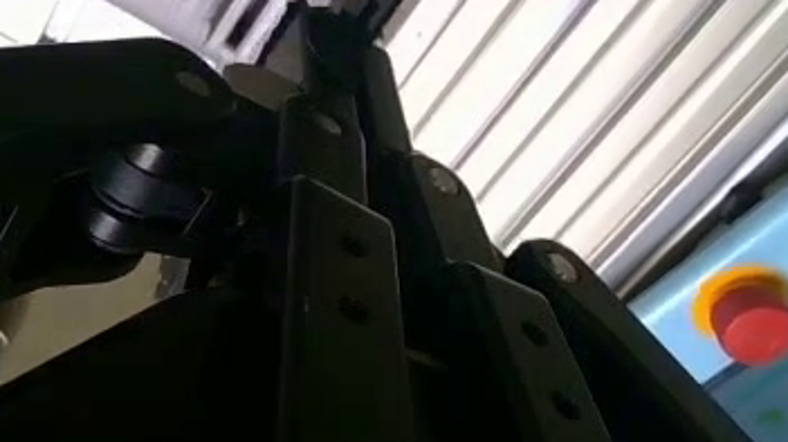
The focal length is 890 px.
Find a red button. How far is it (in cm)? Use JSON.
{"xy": [750, 317], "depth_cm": 32.3}
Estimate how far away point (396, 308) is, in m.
0.086
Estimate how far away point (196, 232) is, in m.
0.109
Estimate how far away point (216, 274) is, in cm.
10.5
